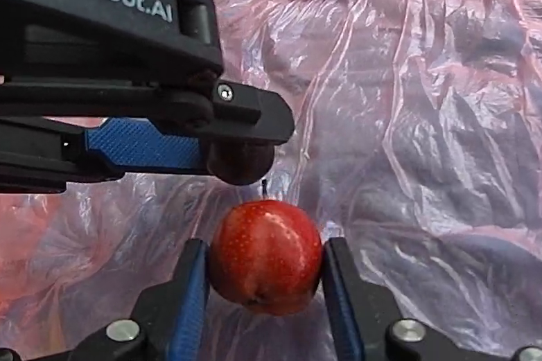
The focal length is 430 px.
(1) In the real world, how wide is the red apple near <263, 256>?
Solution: 1.2 in
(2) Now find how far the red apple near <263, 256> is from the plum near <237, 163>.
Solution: 1.8 in
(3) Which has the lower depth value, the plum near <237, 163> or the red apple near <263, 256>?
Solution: the red apple
